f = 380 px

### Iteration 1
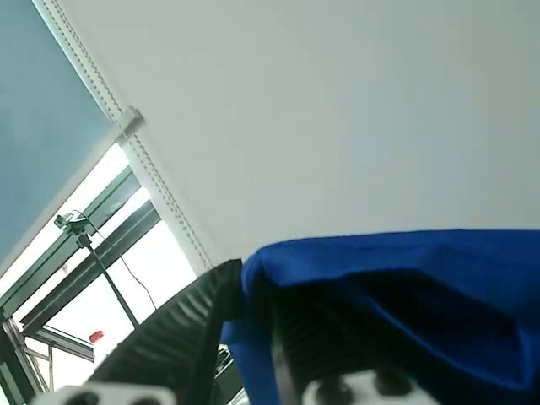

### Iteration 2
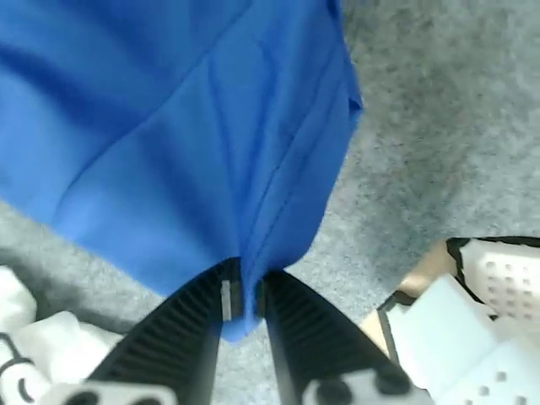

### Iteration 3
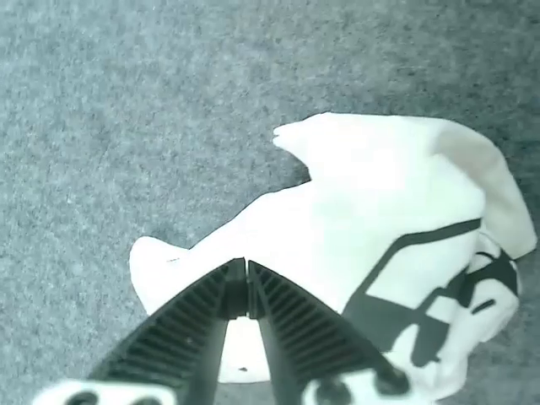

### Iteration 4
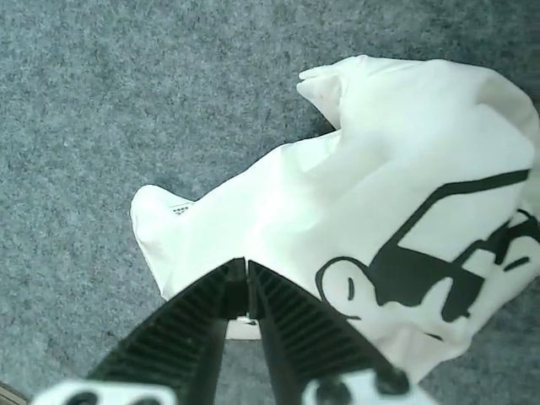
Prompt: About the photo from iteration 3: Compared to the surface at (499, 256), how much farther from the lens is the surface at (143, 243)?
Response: 0.08 metres, approximately.

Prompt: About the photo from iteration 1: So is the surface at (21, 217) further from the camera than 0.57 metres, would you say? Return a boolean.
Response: True

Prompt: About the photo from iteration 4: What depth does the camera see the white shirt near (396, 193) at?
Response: It's roughly 0.13 metres from the lens.

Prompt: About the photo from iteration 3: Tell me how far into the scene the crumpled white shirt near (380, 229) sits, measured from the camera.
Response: 0.14 metres or so.

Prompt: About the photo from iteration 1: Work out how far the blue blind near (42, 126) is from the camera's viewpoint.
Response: 1.15 metres or so.

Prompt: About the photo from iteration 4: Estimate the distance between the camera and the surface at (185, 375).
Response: The depth is 0.08 metres.

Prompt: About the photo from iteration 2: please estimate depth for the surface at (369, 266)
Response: About 0.21 metres.

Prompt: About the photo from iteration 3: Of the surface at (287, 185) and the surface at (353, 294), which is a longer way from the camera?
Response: The more distant is the surface at (287, 185).

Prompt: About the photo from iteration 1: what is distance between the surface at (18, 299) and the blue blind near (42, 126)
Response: Roughly 0.98 metres in a straight line.

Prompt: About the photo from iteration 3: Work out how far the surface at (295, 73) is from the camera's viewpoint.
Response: 0.22 metres, roughly.

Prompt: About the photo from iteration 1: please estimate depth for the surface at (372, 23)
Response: Its depth is about 0.60 metres.

